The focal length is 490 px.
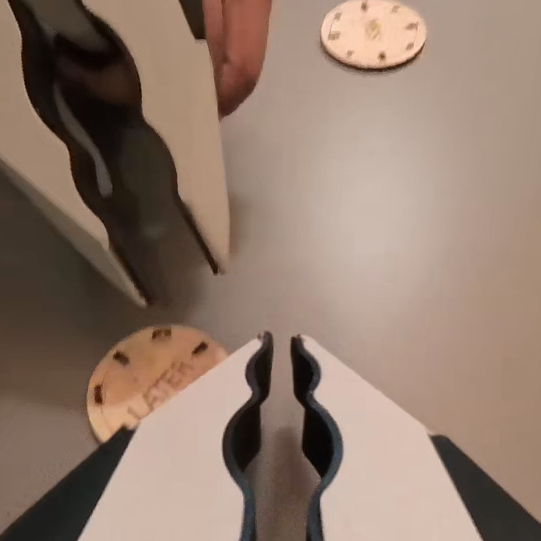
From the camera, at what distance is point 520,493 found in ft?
0.466

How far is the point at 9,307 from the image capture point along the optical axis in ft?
0.642

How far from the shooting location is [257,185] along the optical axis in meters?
0.228

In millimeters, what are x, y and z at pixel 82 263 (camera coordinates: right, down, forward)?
(-75, 1, 207)

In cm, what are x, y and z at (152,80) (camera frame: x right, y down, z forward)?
(-3.3, -5.1, 15.7)

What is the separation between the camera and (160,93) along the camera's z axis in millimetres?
157

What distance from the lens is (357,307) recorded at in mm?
188

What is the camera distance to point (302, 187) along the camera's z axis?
226 millimetres

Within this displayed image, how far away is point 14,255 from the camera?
211 millimetres

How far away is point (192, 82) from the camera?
0.515 feet

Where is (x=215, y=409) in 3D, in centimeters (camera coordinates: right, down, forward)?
(-1.1, 3.0, 9.7)

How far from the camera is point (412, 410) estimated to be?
161 mm
